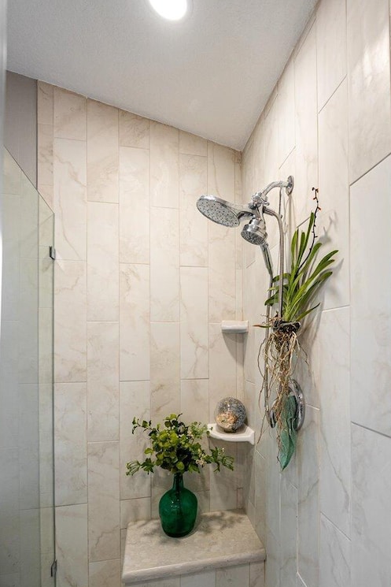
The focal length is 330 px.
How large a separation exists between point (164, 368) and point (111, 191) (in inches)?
30.7

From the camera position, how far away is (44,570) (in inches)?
46.3

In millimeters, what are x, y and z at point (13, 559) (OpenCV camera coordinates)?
(-530, 779, 947)

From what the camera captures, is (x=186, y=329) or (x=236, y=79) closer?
(x=236, y=79)

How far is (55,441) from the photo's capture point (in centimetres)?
132

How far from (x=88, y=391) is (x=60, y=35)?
1.23 metres

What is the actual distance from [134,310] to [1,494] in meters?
0.75

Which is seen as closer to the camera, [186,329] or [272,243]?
[272,243]

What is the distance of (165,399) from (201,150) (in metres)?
1.11

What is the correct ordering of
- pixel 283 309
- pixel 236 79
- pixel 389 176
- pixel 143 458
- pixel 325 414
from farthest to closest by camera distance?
pixel 143 458 → pixel 236 79 → pixel 283 309 → pixel 325 414 → pixel 389 176

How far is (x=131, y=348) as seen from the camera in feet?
4.58

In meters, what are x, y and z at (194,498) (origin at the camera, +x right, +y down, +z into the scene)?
(0.00, 0.81, 1.25)

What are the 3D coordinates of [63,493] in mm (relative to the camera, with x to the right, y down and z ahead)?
(-527, 804, 1300)

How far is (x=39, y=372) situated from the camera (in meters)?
1.20

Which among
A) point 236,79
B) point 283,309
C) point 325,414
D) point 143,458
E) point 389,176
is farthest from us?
point 143,458

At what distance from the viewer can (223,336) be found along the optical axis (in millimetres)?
1476

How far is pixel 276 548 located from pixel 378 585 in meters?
0.57

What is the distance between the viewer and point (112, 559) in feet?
4.25

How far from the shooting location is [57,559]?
49.9 inches

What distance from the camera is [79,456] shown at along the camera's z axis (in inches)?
52.1

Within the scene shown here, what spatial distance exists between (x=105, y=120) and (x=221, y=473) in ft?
5.25

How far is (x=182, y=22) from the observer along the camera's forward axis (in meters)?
0.95

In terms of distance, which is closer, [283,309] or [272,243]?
[283,309]
